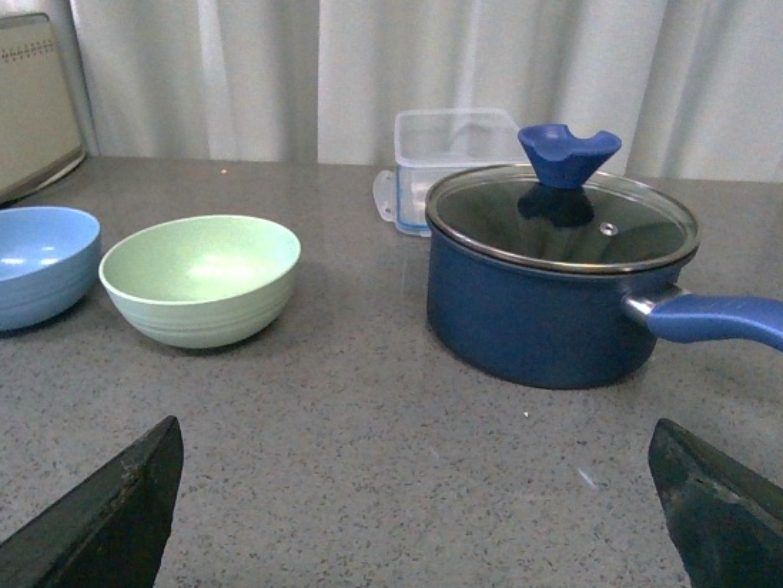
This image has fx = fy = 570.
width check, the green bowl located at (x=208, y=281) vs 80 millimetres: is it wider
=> Yes
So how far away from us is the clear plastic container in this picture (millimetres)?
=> 711 millimetres
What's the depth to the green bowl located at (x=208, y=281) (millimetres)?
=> 436 millimetres
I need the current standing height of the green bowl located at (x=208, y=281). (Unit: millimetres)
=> 53 millimetres
